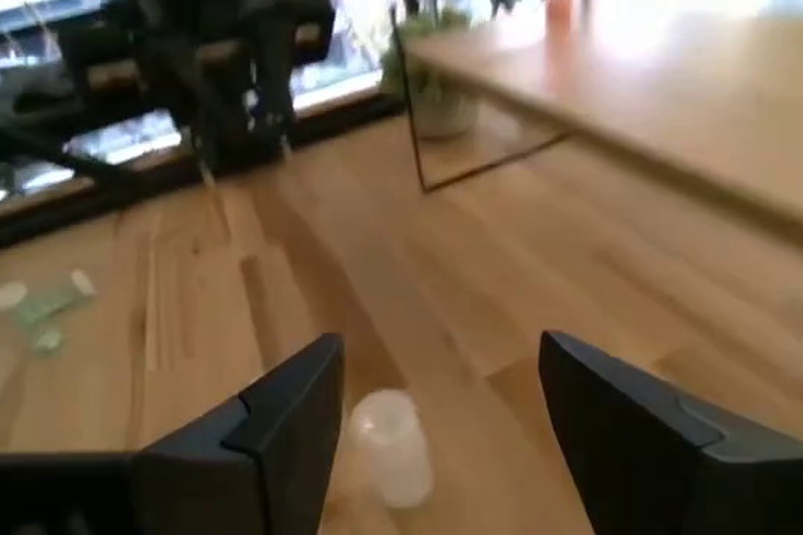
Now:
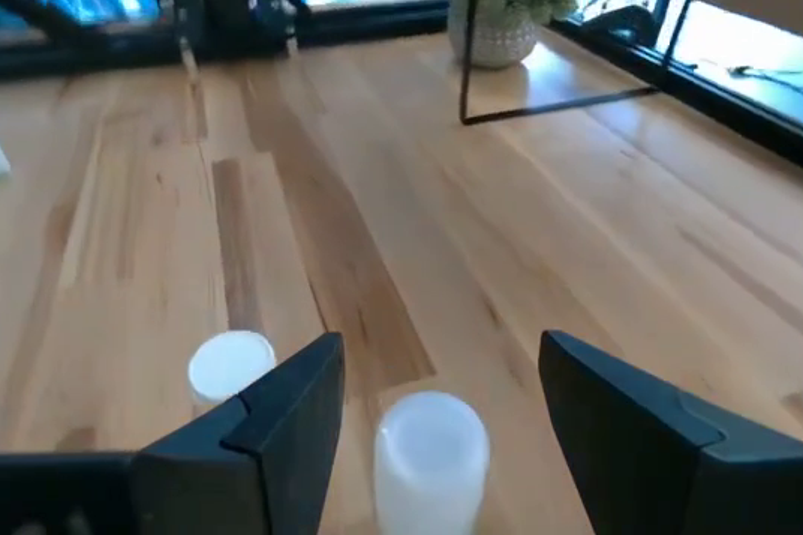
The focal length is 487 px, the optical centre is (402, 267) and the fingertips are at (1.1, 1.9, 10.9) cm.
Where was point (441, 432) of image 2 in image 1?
[388, 414]
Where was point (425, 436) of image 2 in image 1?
[380, 417]
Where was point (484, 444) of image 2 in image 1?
[414, 418]
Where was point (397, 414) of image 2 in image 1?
[365, 408]
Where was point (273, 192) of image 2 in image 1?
[286, 276]
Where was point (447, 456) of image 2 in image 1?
[391, 426]
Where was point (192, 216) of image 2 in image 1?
[230, 304]
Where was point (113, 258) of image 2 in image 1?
[179, 345]
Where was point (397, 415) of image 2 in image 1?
[365, 409]
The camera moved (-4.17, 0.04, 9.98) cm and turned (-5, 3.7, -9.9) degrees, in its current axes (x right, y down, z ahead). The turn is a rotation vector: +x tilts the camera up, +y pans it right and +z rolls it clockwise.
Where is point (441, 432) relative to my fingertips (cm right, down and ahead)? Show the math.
Match in image 1: (388, 414)
Lens distortion: small
Without the rotation = (388, 414) rotated by (5, -3.7, 9.9) degrees = (336, 362)
Parallax in x = 336 - 441 = -105 px
Pixels from centre = 336 - 402 = -66 px
Depth = (focal length × move right - pixels from centre × move ahead) / parallax = (487 × (-4.17) - (-66) × 9.98) / (-105) = (-2030.79 - (-658.68)) / (-105) = -1372.11 / (-105) = 13.1 cm
Right of the camera = (x - centre x) × depth / focal length = (441 - 402) × 13.1 / 487 = 1.0 cm
Down from the camera = (y - centre y) × depth / focal length = (432 - 267) × 13.1 / 487 = 4.4 cm
From the fingertips = (right, down, depth) - fingertips = (1.0, 4.4, 13.1) - (1.1, 1.9, 10.9) = (-0.1, 2.5, 2.2) cm
Between the fingers? no
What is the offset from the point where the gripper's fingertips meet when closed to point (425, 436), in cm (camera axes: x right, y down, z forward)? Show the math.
Match in image 1: (380, 417)
Lens distortion: small
Without the rotation = (380, 417) rotated by (5, -3.7, 9.9) degrees = (328, 364)
Parallax in x = 328 - 425 = -97 px
Pixels from centre = 328 - 402 = -74 px
Depth = (focal length × move right - pixels from centre × move ahead) / parallax = (487 × (-4.17) - (-74) × 9.98) / (-97) = (-2030.79 - (-738.52)) / (-97) = -1292.27 / (-97) = 13.3 cm
Right of the camera = (x - centre x) × depth / focal length = (425 - 402) × 13.3 / 487 = 0.6 cm
Down from the camera = (y - centre y) × depth / focal length = (436 - 267) × 13.3 / 487 = 4.6 cm
From the fingertips = (right, down, depth) - fingertips = (0.6, 4.6, 13.3) - (1.1, 1.9, 10.9) = (-0.5, 2.7, 2.4) cm
Between the fingers? no
